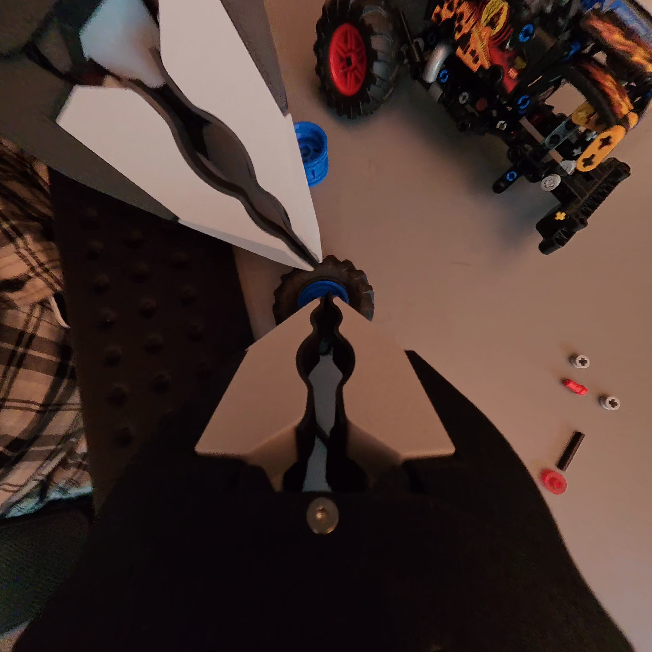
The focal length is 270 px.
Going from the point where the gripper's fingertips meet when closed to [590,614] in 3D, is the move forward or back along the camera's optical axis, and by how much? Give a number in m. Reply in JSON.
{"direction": "back", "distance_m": 0.110}

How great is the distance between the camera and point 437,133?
0.187 meters

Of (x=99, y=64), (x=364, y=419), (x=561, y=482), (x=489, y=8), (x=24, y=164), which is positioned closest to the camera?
(x=364, y=419)

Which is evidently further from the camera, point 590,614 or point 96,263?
point 96,263

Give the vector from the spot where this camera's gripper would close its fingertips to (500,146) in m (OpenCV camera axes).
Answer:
(0.116, -0.106, 0.031)

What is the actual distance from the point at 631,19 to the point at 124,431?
0.301 metres

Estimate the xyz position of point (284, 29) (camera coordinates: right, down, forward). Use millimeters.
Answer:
(-31, -222, 205)

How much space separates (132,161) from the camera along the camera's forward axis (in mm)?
95

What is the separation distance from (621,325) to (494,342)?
0.075m

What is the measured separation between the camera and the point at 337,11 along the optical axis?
146mm

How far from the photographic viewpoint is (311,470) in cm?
15.5

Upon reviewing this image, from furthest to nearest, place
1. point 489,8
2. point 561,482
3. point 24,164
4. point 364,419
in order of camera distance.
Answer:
point 24,164, point 561,482, point 489,8, point 364,419

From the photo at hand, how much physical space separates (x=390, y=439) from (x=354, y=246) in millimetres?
136

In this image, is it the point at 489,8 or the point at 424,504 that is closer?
the point at 424,504

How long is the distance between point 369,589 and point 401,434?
0.032 metres

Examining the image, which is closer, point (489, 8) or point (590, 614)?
point (590, 614)

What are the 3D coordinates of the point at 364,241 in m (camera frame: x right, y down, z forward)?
(0.025, -0.055, 0.177)

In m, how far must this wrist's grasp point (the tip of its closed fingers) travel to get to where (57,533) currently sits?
0.315

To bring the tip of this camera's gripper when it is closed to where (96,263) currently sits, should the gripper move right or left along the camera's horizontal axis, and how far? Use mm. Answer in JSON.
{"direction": "left", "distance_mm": 134}

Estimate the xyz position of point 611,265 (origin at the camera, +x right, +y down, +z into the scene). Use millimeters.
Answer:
(175, -37, 168)

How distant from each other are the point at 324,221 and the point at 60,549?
0.349 m

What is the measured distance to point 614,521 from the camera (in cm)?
14.5

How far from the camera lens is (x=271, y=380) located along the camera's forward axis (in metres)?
0.083

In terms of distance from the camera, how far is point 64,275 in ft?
0.525

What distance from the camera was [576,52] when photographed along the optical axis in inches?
4.55

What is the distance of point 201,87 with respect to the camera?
89 mm

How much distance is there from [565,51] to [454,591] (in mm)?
181
